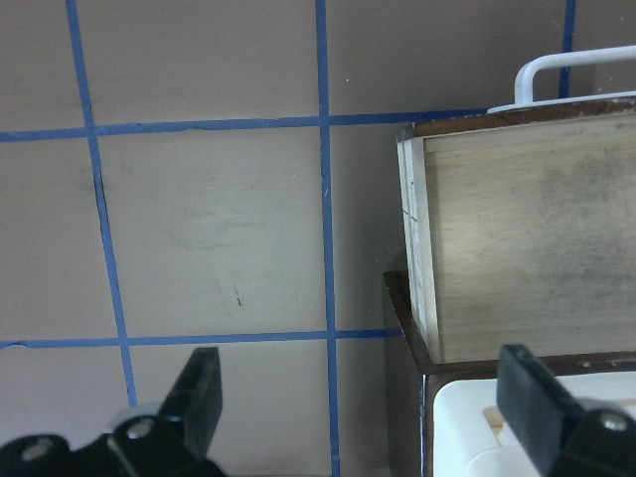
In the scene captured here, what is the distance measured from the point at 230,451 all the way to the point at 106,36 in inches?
18.99

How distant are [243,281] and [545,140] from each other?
327 mm

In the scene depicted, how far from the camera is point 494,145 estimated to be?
1.186ft

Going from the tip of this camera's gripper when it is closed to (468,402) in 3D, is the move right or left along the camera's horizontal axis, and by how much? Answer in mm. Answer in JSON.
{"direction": "right", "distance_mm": 76}

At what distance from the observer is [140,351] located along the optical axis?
0.535 m

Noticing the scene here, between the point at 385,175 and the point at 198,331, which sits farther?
the point at 198,331

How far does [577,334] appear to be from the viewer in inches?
15.11

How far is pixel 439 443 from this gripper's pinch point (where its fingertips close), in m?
0.182

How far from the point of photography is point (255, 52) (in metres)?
0.457

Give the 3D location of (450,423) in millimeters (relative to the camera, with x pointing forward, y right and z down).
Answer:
(277, 74, 111)

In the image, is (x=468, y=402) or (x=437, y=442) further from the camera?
(x=437, y=442)

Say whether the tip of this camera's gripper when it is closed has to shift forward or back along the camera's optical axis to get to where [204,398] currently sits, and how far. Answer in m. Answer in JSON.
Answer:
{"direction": "back", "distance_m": 0.034}

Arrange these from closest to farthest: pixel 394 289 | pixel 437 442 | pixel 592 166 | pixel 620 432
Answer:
pixel 620 432 → pixel 437 442 → pixel 592 166 → pixel 394 289

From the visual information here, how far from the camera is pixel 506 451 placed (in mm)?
245

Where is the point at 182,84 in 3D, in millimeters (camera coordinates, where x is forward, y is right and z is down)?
(465, -144, -153)

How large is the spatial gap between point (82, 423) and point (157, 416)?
55.2 centimetres

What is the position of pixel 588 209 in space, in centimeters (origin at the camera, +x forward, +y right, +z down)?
(36.7, 20.8, -2.2)

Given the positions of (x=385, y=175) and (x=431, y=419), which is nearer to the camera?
(x=431, y=419)

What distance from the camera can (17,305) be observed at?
52.3cm

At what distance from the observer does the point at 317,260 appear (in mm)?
507

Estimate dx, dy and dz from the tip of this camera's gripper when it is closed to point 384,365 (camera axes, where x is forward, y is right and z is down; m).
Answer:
(0.376, 0.055, 0.109)

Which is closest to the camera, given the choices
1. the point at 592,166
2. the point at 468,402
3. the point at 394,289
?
the point at 468,402

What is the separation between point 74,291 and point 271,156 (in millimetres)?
270

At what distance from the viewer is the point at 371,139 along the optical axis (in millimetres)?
476

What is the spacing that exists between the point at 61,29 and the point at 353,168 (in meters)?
0.318

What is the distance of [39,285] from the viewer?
517 mm

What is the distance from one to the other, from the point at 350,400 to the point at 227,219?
256 millimetres
